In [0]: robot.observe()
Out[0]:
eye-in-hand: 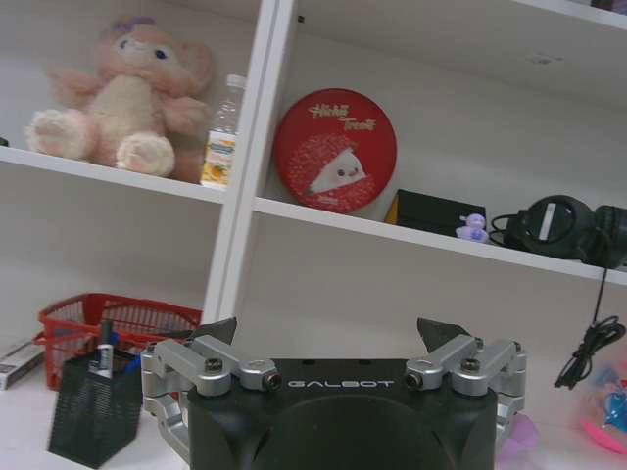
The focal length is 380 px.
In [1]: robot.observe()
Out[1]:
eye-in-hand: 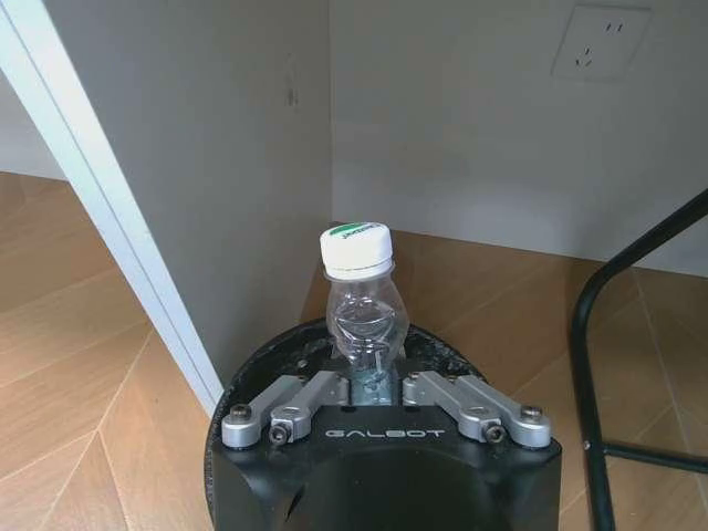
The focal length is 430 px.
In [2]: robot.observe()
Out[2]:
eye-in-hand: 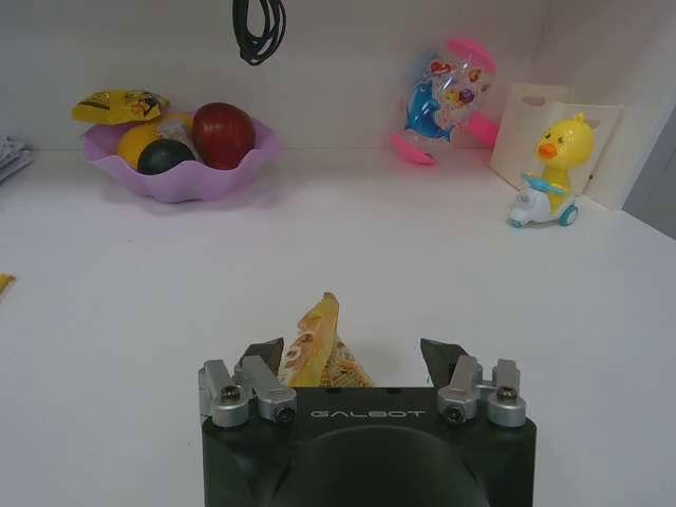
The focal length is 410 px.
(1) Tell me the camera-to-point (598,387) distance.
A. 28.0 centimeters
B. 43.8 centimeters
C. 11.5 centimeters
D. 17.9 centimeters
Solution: A. 28.0 centimeters
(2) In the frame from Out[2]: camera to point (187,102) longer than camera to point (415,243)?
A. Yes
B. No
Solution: A. Yes
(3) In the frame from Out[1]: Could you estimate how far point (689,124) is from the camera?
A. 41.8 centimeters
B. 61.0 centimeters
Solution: B. 61.0 centimeters
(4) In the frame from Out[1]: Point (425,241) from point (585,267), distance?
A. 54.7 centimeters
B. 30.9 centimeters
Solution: B. 30.9 centimeters
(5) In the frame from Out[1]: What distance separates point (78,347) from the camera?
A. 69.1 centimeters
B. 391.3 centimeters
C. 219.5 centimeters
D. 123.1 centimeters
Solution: A. 69.1 centimeters
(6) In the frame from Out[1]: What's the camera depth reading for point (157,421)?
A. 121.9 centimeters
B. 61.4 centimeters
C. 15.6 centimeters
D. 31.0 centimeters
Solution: B. 61.4 centimeters
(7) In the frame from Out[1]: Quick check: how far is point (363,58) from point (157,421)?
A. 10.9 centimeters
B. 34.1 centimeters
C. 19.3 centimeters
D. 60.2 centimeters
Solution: D. 60.2 centimeters
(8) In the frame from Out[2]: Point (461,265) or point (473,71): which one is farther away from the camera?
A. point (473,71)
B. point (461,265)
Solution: A. point (473,71)
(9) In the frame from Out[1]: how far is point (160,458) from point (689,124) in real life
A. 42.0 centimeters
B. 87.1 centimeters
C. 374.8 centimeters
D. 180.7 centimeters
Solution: B. 87.1 centimeters
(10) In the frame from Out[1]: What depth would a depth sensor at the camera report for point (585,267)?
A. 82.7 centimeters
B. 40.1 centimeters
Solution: A. 82.7 centimeters
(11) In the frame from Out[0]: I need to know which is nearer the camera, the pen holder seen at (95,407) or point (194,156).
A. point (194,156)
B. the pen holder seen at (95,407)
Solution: B. the pen holder seen at (95,407)
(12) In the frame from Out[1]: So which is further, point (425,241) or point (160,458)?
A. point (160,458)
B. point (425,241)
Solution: B. point (425,241)
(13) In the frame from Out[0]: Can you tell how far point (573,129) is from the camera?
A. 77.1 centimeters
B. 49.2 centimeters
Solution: A. 77.1 centimeters
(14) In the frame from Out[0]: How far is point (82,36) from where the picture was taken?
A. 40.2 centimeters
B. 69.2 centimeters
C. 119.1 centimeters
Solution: B. 69.2 centimeters
